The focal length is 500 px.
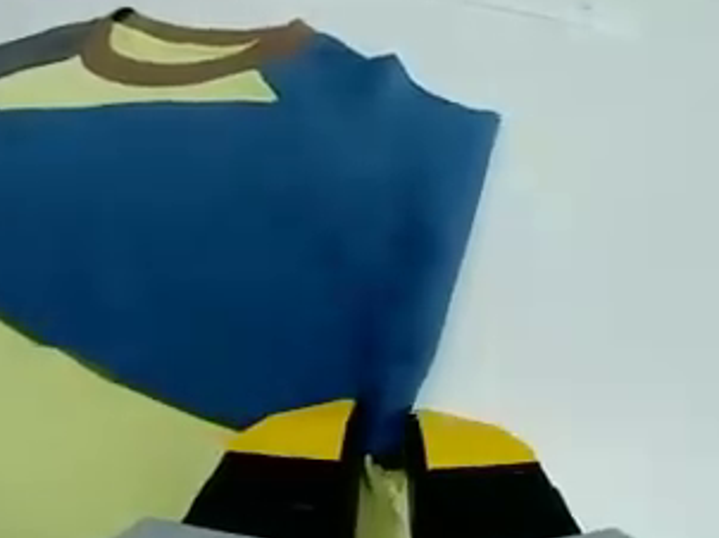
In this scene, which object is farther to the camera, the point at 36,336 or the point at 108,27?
the point at 108,27

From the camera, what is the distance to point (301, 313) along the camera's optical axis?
141 millimetres

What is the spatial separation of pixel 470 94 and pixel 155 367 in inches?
6.98

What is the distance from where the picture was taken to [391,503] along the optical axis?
0.112m

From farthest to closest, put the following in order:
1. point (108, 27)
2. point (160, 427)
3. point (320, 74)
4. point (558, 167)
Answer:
1. point (108, 27)
2. point (320, 74)
3. point (558, 167)
4. point (160, 427)

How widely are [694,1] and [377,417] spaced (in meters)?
0.453

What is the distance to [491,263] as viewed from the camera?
0.530ft

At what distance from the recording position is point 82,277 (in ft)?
0.476

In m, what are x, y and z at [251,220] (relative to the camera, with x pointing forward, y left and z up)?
(0.160, 0.035, 0.015)

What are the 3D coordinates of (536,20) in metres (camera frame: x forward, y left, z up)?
(0.273, -0.113, 0.153)

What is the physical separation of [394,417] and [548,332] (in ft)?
0.187

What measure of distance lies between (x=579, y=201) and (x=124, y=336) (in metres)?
0.165

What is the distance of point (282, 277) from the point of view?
14.7 cm

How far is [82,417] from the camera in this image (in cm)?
12.3

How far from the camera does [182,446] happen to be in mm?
122

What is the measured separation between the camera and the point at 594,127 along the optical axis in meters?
0.207

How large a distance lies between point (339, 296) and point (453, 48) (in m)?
0.170

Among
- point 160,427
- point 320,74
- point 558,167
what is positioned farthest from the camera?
point 320,74

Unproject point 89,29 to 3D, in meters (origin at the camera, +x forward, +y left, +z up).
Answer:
(0.257, 0.174, 0.143)

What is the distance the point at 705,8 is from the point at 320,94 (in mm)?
380

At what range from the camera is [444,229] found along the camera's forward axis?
6.26 inches

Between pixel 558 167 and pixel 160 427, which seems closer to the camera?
pixel 160 427

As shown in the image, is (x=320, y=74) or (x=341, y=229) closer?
(x=341, y=229)
